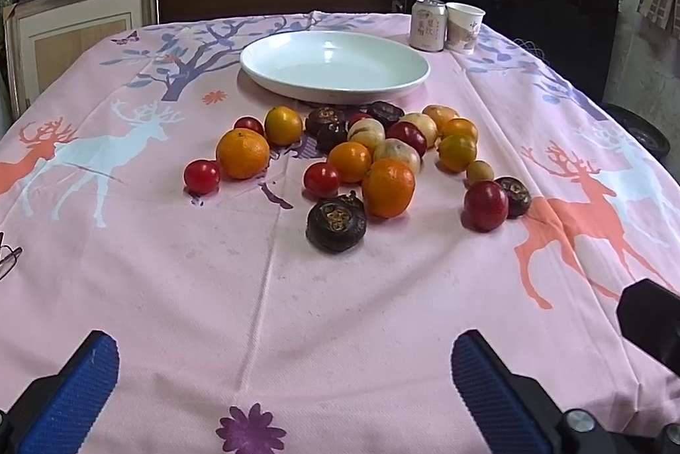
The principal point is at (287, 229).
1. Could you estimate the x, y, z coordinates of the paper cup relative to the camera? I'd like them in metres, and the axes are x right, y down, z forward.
(0.312, -0.348, 0.590)
